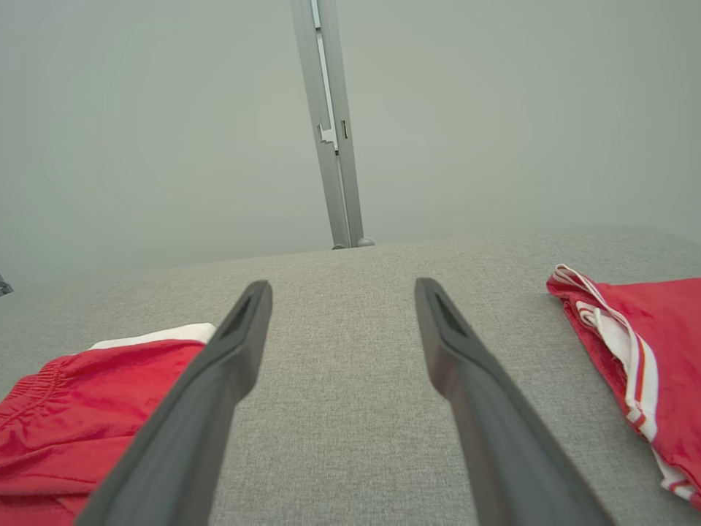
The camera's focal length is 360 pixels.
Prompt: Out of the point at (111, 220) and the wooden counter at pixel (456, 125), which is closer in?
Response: This image doesn't seem to have a wooden counter in it.

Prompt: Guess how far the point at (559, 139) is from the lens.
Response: 22.6 inches

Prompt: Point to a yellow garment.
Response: I don't see the yellow garment anywhere in the frame.

